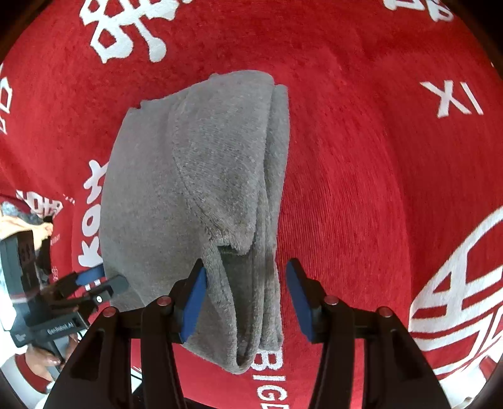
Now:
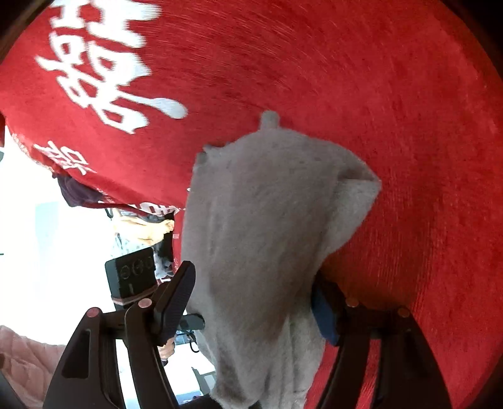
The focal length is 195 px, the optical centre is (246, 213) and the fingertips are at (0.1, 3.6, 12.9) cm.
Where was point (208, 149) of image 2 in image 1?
[144, 102]
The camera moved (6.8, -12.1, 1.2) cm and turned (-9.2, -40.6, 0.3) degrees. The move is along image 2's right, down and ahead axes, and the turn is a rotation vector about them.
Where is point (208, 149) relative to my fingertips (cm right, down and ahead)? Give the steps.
Match in image 1: (144, 102)
Lens distortion: too large to triangulate
Depth ≈ 22.6 cm
Right of the camera ≈ -4.7 cm
Down from the camera ≈ -7.9 cm
From the fingertips = (right, down, depth) − fingertips = (-4.7, -7.9, 22.6) − (0.1, 3.6, 12.9) = (-4.8, -11.5, 9.7) cm
Between the fingers? no
